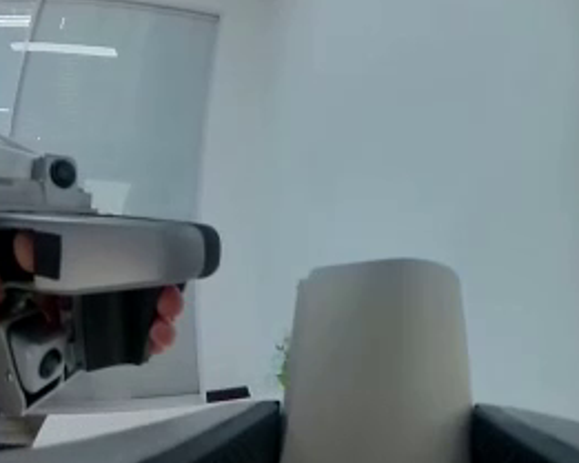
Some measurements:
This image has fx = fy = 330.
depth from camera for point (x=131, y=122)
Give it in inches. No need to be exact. 71 inches from the camera.
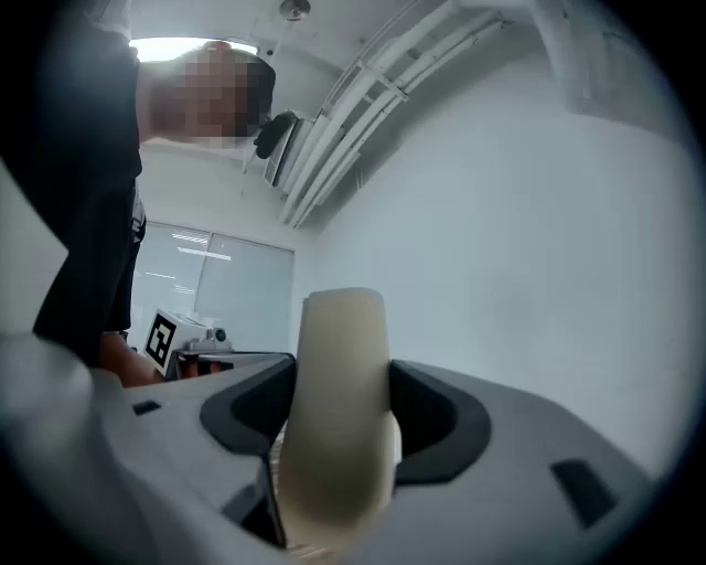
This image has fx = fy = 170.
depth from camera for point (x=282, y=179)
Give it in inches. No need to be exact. 62 inches from the camera.
